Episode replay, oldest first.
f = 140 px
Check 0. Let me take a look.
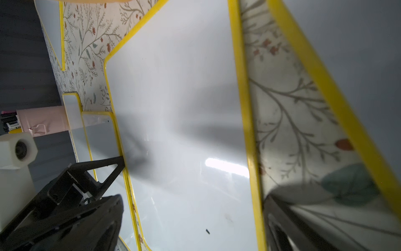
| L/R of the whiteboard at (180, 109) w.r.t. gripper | left |
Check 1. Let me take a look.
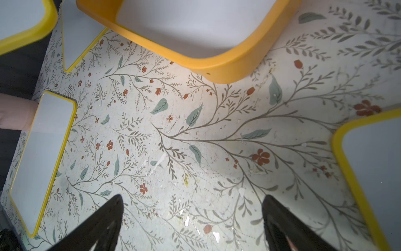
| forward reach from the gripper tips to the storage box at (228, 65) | 1.9 in |
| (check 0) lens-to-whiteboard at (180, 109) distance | 5.2 in |
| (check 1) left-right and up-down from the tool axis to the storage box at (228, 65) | 1.0 in right, 3.0 in up |
